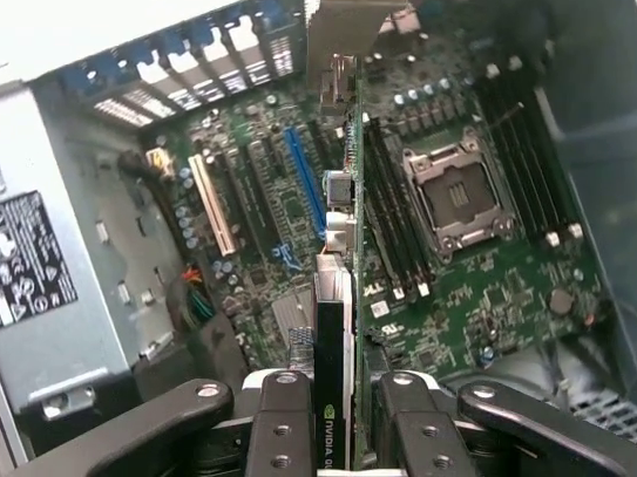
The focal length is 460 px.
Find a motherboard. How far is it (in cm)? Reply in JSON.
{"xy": [481, 266], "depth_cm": 39.0}
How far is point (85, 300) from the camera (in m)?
0.246
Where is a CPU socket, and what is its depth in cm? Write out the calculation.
Position in the image: (458, 200)
Endpoints: (437, 149), (477, 241)
Apparent span = sqrt((477 - 437)^2 + (241 - 149)^2) = 100 px
Actual span ≈ 8.4 cm
Distance = focal length * actual span / apparent span = 460 * 8.4 / 100 = 38.6 cm
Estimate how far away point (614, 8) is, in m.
0.264
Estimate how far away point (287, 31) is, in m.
0.291
